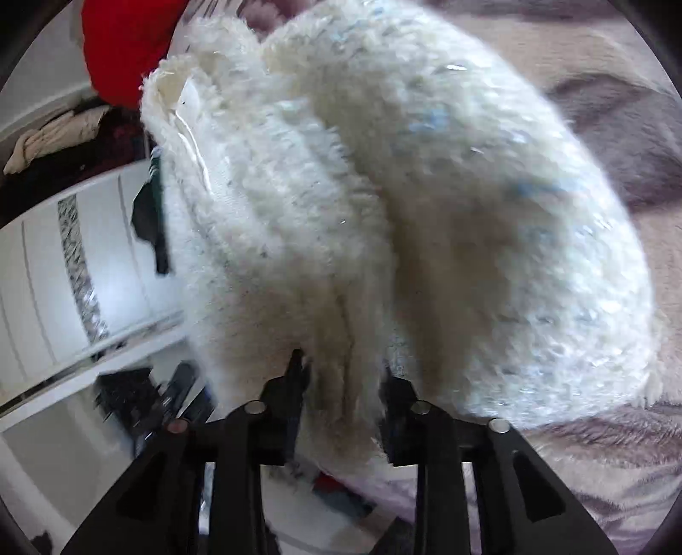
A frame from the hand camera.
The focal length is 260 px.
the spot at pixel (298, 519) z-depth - 81 centimeters
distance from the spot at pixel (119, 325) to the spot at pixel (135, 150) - 114 centimeters
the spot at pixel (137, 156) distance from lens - 119 centimeters
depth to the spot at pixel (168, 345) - 134 centimeters
